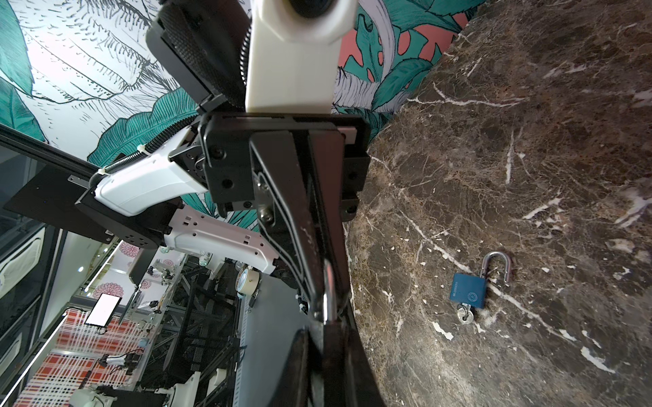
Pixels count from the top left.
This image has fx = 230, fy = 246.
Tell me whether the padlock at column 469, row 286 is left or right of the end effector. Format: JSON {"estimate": "right"}
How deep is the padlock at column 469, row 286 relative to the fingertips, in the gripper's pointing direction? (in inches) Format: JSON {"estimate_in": 6.1}
